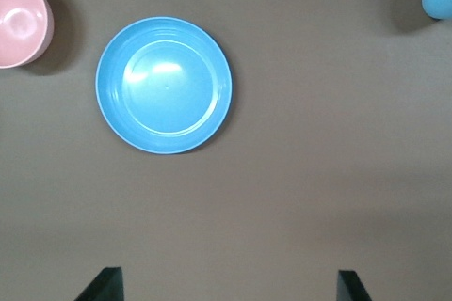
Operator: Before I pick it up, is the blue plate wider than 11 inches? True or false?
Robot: false
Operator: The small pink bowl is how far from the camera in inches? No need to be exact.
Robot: 21 inches
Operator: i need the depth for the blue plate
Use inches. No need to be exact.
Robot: 21 inches
